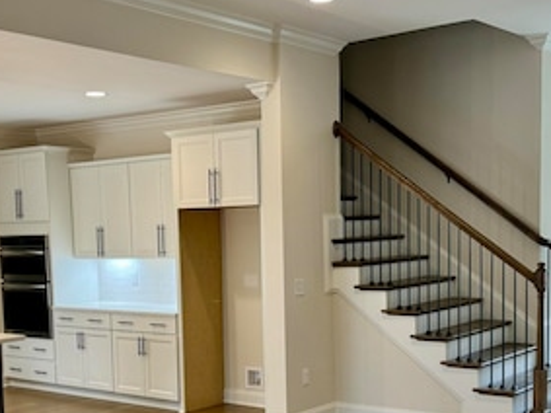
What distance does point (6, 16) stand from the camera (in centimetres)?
445

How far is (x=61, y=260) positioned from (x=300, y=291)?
288 cm

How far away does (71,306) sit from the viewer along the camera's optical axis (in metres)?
8.06

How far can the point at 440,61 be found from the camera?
7.45m

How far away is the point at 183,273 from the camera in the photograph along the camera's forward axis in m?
7.22

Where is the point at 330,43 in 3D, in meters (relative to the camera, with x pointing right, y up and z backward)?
(0.41, 1.24, -6.79)

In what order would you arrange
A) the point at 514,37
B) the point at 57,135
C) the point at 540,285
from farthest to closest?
the point at 57,135, the point at 514,37, the point at 540,285

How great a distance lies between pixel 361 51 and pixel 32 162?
3.31 m

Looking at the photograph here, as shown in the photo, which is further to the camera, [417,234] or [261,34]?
[417,234]

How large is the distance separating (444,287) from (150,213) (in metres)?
2.67

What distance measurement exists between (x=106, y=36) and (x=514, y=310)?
4.02 m

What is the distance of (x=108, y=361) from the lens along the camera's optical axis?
7.67 meters

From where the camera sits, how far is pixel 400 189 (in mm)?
7496

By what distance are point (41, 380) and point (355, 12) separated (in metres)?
4.77

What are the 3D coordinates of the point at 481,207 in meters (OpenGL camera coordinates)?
(1.70, -0.02, -7.17)

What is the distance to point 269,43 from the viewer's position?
6321mm

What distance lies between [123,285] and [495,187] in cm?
366

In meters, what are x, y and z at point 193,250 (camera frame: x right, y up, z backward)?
(-0.72, -0.39, -7.36)

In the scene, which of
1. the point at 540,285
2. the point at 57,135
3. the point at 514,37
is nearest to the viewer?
the point at 540,285

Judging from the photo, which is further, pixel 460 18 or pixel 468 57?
pixel 468 57

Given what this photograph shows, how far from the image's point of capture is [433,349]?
6207 millimetres

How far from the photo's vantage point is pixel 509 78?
7107mm
